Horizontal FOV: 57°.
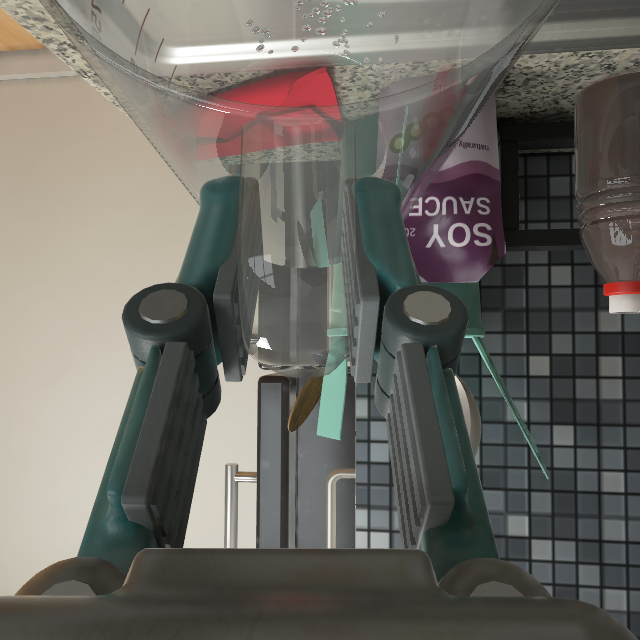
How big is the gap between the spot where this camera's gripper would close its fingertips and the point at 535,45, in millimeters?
284

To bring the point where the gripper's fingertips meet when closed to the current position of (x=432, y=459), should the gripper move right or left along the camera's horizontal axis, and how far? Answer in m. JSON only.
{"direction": "right", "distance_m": 0.020}

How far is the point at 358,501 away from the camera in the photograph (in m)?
0.547

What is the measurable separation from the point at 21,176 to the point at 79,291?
0.465m

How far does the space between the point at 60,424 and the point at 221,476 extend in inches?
23.11

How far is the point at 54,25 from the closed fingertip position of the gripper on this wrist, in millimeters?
284

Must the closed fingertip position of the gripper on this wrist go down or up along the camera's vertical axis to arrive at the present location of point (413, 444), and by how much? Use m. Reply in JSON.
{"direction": "down", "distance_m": 0.033}

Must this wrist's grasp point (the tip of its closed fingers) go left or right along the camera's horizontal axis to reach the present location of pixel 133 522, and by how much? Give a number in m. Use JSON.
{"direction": "left", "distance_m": 0.021}

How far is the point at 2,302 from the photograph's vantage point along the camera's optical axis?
6.667ft

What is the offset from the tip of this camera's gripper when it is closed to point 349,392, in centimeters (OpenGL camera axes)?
(5.0, -12.6, -75.8)

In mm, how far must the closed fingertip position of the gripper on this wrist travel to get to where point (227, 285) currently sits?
31

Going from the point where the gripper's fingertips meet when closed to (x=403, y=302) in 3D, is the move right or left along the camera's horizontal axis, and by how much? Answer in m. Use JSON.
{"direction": "right", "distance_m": 0.019}

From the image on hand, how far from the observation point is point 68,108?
2034 mm

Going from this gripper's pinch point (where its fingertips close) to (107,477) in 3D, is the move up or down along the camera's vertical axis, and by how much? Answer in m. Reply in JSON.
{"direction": "down", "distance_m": 0.038}

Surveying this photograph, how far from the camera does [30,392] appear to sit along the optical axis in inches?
78.82

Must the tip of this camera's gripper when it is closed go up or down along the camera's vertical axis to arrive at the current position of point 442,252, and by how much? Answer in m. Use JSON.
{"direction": "up", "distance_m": 0.031}

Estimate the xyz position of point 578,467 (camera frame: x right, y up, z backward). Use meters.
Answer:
(0.231, -0.132, -0.522)

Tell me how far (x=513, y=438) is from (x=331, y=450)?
0.405 metres

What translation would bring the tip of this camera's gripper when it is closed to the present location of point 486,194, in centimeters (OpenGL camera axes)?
(11.6, 6.9, -25.5)

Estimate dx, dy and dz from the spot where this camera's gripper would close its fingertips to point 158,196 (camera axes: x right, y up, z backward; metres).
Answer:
(-0.541, 0.402, -1.838)
